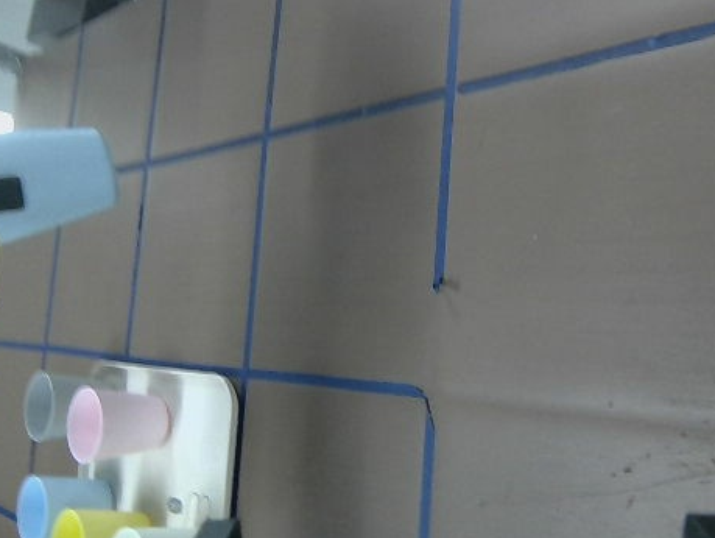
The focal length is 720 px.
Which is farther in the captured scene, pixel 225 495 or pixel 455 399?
pixel 225 495

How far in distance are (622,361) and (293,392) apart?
0.321 metres

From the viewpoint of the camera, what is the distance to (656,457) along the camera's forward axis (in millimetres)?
426

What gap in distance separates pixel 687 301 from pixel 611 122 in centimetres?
13.2

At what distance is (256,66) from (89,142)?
0.270 m

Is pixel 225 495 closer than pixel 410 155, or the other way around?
pixel 410 155

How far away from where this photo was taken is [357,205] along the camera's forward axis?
25.21 inches

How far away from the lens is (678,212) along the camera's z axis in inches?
17.13

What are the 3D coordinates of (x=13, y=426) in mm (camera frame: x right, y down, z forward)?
(-508, 233, 1105)

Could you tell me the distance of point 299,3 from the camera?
73.7cm

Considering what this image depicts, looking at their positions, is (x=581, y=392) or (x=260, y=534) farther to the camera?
(x=260, y=534)

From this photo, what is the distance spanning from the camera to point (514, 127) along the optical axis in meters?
0.531

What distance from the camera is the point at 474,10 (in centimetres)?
57.3

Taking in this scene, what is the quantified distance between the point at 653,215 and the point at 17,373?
983mm

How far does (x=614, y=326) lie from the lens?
0.455 m

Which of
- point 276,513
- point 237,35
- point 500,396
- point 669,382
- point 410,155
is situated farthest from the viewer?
point 237,35

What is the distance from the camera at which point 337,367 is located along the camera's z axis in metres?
0.632

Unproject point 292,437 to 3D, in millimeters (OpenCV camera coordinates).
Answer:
(-59, 153, 663)

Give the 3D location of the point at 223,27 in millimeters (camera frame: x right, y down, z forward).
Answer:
(-151, -274, 834)

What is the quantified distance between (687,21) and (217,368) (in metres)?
0.539

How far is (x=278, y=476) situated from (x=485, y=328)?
26.4cm

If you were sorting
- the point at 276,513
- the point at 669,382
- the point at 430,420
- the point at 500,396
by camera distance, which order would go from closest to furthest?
the point at 669,382
the point at 500,396
the point at 430,420
the point at 276,513

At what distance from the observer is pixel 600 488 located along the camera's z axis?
448 millimetres
